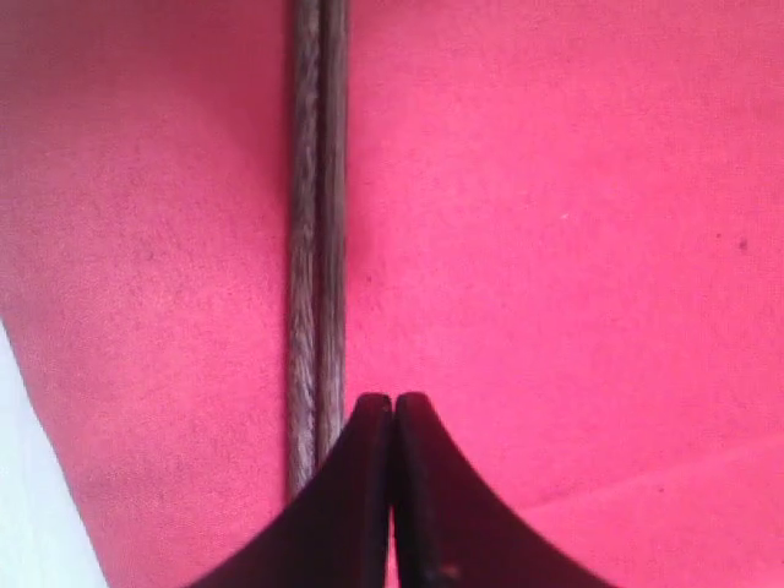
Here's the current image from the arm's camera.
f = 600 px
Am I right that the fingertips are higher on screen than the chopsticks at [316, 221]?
No.
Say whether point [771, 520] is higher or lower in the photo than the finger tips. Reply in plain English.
In the photo, point [771, 520] appears lower than the finger tips.
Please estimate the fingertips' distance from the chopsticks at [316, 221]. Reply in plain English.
2.2 in in a straight line.
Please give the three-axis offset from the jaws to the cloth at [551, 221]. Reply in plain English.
Approximately 1.7 in to the right, 1.1 in up and 2.0 in forward.
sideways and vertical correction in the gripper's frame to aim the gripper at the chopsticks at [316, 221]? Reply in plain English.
In the end effector's frame, pointing the fingers straight at the chopsticks at [316, 221] calls for a shift of 0.7 in to the left and 1.2 in up.
